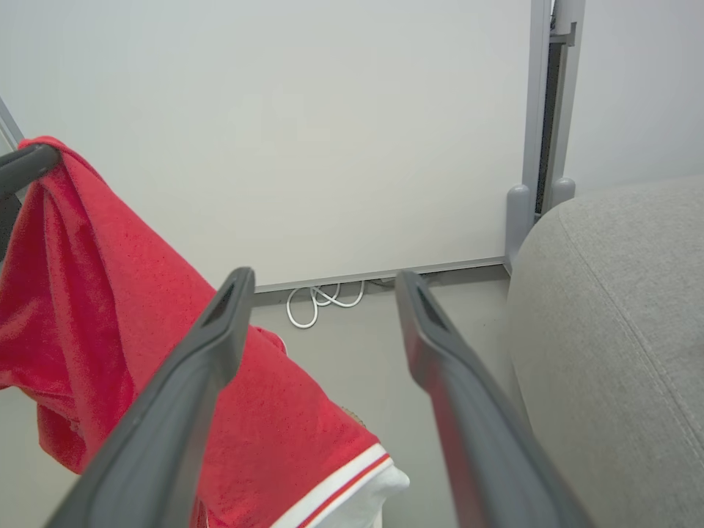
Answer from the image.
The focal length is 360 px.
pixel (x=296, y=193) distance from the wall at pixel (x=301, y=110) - 16.1 cm
